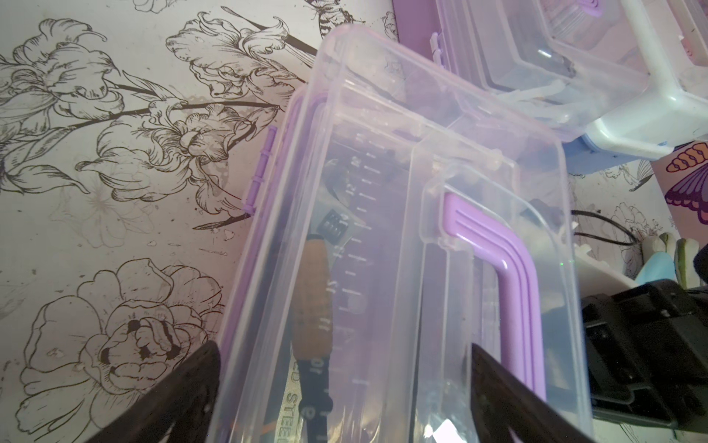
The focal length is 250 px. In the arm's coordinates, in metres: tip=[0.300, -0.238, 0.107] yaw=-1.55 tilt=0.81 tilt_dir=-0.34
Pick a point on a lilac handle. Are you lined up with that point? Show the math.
Lilac handle: at (509, 268)
Where the gripper would land, going straight down: (296, 326)
Gap right in the image ≈ 0.074 m
Gap up in the image ≈ 0.031 m
Image right, in the arm's axes = (cos(yaw), sin(yaw)) = (cos(-1.55), sin(-1.55)) = (0.021, -1.000)
Image up, in the arm's axes = (-sin(yaw), cos(yaw)) = (1.000, 0.021)
Move = gap right × image right + gap up × image up = 0.074 × (0.021, -1.000) + 0.031 × (1.000, 0.021) = (0.033, -0.073) m
New position = tip + move = (0.300, -0.238) + (0.033, -0.073) = (0.333, -0.311) m
Length of the move = √(0.033² + (-0.073)²) = 0.080 m
Lined up (within 0.02 m)? 0.080 ≥ 0.02, so no
